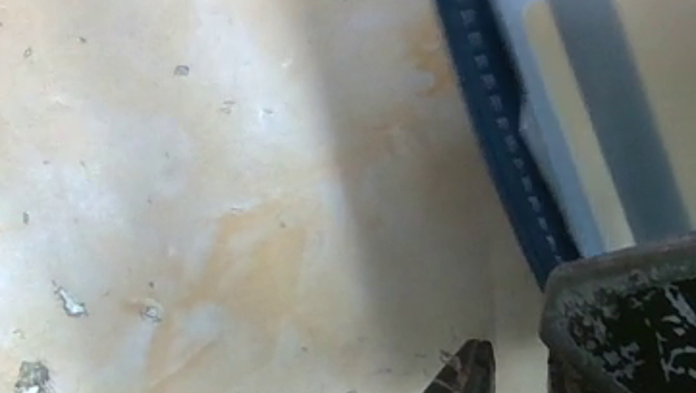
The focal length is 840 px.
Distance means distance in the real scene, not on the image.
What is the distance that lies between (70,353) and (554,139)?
3.26 inches

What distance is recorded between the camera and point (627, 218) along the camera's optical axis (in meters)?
0.123

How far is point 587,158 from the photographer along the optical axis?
0.122 m

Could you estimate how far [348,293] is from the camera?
14.6 centimetres

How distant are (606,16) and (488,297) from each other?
0.055 m

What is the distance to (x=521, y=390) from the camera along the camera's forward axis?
0.498 ft

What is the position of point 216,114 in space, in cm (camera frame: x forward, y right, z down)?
(14.0, -2.0, -1.3)

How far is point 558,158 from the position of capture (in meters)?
0.123

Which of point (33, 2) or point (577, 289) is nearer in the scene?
point (577, 289)

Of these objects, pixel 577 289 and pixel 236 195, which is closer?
pixel 577 289

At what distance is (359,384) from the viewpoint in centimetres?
14.7

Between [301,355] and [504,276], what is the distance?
3.8cm

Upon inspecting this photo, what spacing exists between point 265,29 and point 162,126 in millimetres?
22

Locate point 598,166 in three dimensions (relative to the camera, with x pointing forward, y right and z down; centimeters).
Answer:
(12.2, 3.8, -0.5)

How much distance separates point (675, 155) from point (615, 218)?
0.046ft

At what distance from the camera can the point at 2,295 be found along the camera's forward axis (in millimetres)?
138

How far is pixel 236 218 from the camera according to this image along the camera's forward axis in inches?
5.58

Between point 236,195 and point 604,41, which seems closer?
point 604,41

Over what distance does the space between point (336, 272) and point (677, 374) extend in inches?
2.59

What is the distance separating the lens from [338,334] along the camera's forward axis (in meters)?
0.146

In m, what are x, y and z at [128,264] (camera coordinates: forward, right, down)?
(0.140, -0.034, 0.011)
